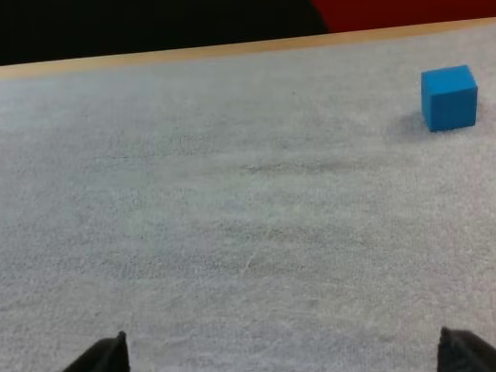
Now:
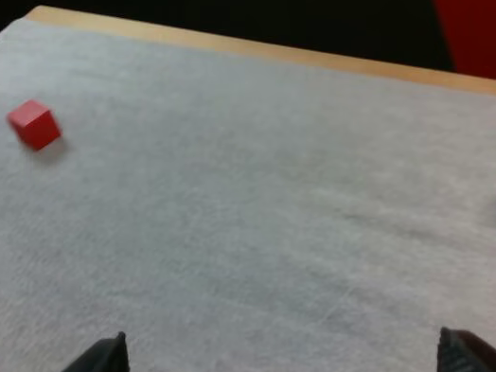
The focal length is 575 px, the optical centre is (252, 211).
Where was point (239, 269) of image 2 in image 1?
[147, 246]
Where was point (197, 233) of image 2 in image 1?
[96, 226]
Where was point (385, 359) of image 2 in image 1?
[318, 286]
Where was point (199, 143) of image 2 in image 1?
[89, 147]
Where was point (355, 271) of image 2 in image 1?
[271, 215]
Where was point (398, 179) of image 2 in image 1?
[299, 127]
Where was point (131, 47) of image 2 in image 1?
[9, 87]
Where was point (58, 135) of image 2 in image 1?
out of view
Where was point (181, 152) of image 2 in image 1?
[70, 160]
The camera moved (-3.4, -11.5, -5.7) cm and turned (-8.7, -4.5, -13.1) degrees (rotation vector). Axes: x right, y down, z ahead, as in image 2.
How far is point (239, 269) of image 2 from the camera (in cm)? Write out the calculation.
In image 1: (147, 246)
Lens distortion: small
Without the rotation = (147, 246) rotated by (8.7, 4.5, 13.1) degrees = (197, 140)
Shift in y = 140 - 269 = -129 px
Pixels from centre = 140 - 211 = -71 px
Depth = (focal length * move down - pixels from centre * move ahead) / shift = (575 * (-11.5) - (-71) * (-5.7)) / (-129) = (-6612.5 - 404.7) / (-129) = -7017.2 / (-129) = 54.4 cm
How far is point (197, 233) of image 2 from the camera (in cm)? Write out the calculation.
In image 1: (96, 226)
Lens distortion: small
Without the rotation = (96, 226) rotated by (8.7, 4.5, 13.1) degrees = (152, 109)
Shift in y = 109 - 233 = -124 px
Pixels from centre = 109 - 211 = -102 px
Depth = (focal length * move down - pixels from centre * move ahead) / shift = (575 * (-11.5) - (-102) * (-5.7)) / (-124) = (-6612.5 - 581.4) / (-124) = -7193.9 / (-124) = 58.0 cm
